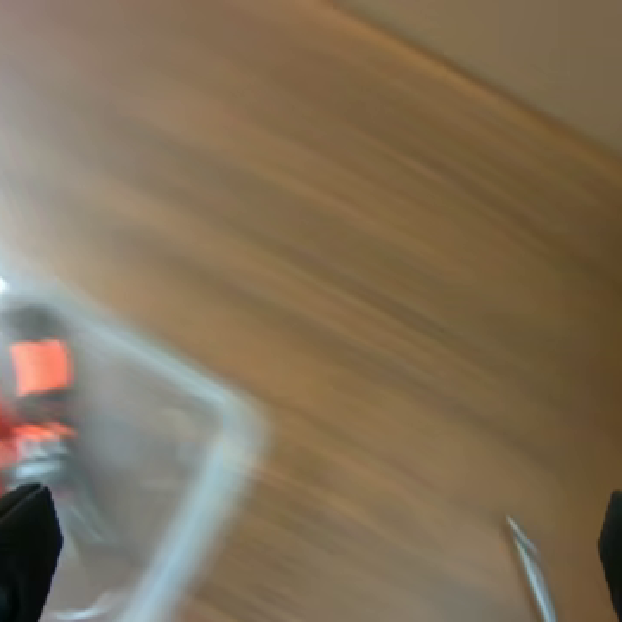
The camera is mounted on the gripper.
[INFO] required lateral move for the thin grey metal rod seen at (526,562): right
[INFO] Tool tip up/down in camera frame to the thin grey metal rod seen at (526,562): down
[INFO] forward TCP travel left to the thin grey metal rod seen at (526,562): 22.4 centimeters
